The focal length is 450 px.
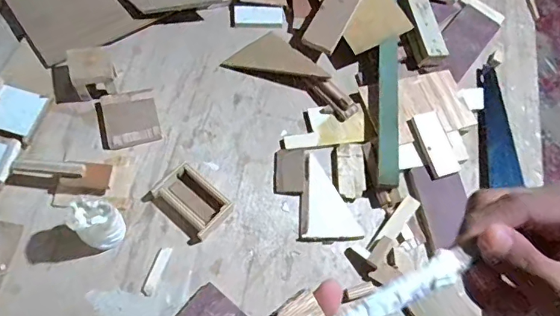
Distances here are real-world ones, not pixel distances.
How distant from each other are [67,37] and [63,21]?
3.2cm

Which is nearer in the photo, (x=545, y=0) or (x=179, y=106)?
(x=179, y=106)

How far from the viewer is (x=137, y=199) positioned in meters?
0.758

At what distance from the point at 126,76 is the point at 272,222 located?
39.5 cm

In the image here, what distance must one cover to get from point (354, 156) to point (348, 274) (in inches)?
8.35

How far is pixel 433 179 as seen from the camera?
817 mm

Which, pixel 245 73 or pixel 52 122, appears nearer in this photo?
pixel 52 122

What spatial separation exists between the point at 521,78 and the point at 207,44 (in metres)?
0.670

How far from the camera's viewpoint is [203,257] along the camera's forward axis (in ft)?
2.418

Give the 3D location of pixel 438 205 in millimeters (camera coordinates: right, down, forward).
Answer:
(285, 85, 802)

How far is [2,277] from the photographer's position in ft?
2.239

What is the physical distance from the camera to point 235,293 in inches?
28.42

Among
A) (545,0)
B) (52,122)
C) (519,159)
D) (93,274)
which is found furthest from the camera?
(545,0)

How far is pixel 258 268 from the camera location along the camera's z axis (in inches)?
29.21

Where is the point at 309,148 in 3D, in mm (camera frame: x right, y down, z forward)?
(55, -17, 829)

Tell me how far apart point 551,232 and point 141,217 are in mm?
635

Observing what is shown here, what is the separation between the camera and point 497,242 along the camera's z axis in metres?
0.221

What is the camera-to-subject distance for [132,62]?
870mm

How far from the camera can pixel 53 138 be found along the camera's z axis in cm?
78.2

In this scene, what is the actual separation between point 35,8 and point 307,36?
20.35 inches

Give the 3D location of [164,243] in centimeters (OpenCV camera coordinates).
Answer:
(-19.0, 14.1, 73.6)

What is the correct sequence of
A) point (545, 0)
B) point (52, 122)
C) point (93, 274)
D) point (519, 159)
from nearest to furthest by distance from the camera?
point (93, 274)
point (52, 122)
point (519, 159)
point (545, 0)

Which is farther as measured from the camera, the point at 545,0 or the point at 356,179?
the point at 545,0
